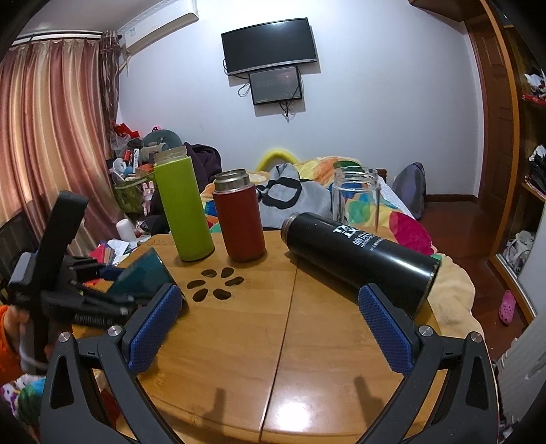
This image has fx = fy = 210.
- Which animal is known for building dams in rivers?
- The beaver
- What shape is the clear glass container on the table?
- Cylindrical
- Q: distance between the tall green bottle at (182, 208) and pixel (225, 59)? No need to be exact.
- 1.75 m
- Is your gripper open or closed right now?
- Open
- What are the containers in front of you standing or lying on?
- A wooden table
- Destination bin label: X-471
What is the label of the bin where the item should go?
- X-471
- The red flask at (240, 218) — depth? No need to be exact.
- 0.28 m
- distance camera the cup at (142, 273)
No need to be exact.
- 0.19 m
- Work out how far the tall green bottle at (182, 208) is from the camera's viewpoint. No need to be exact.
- 0.30 m
